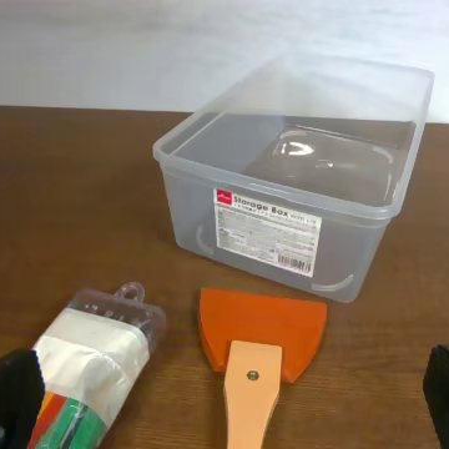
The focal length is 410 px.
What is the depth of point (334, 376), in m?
0.265
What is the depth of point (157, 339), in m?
0.259
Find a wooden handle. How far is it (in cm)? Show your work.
Position in the image: (253, 359)
Endpoints: (224, 393), (275, 399)
Size in the image = √((275 − 224)² + (399 − 393)²) = 51 px
Real size ≈ 3.0 cm
Distance = focal length × real size ÷ size in the image = 410 × 3.0 ÷ 51 = 24.1 cm
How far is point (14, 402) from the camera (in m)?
0.084
